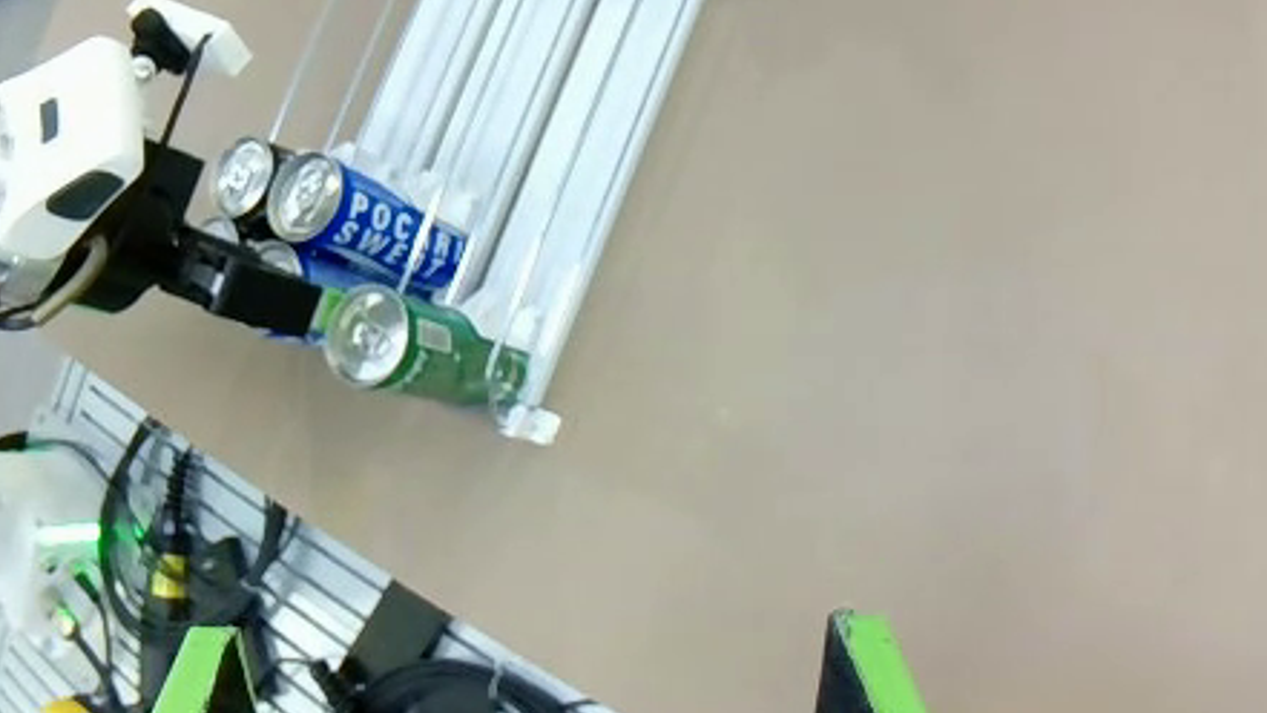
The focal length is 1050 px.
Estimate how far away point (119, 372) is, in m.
0.815
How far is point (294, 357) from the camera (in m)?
0.727
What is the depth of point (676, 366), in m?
0.592
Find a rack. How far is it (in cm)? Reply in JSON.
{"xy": [504, 99], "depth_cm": 67.4}
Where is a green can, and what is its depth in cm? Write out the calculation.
Position in the image: (395, 343)
Endpoints: (413, 391), (440, 306)
Size in the image = √((440 − 413)² + (391 − 306)²) = 89 px
True size ≈ 4.6 cm
Depth = focal length × true size / size in the image = 1050 × 4.6 / 89 = 54.3 cm
